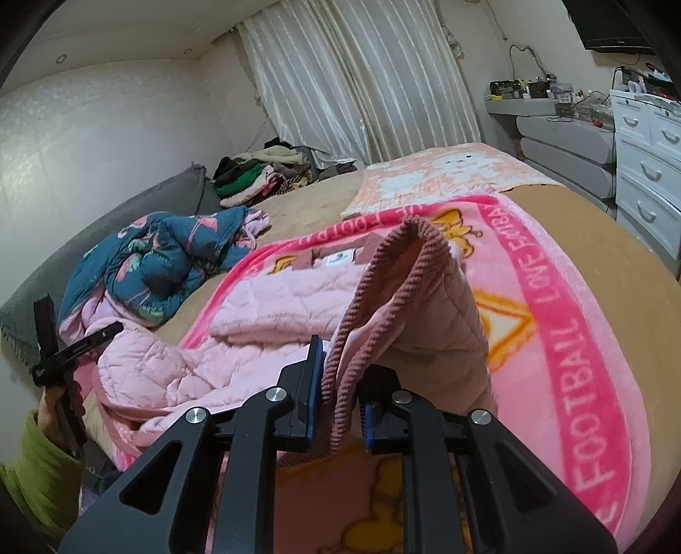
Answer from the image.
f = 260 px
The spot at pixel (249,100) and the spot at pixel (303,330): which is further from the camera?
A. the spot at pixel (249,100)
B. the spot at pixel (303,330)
A.
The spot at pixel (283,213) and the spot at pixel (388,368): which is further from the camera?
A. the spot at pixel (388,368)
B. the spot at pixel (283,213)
B.
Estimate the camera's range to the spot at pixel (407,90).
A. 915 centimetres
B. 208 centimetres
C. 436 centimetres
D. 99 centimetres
B.
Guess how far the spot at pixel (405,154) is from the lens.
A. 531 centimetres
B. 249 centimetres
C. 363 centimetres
B.
